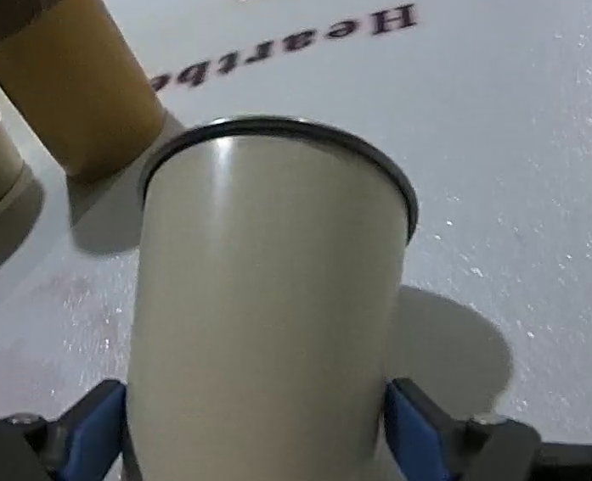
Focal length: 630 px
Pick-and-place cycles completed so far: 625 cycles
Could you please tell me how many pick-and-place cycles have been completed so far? 625 cycles
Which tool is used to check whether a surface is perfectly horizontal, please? A spirit level
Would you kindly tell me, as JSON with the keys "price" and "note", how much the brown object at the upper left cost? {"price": null, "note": "The price can't be told from the photo."}
From where this photo was taken, how far away is the beige dark-rimmed metal cup at [263, 325] (m)? Digits only. 0.11
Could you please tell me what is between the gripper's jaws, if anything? A beige cup with a dark rim
For this image, is the spot at pixel [98, 276] less than 0.41 meters away from the camera? Yes
From this vantage point, how far off is the spot at pixel [224, 407] (m)? Digits only. 0.11
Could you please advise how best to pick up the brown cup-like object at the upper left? Grip it gently around its sides and lift it steadily so that it isn't squashed or knocked over.
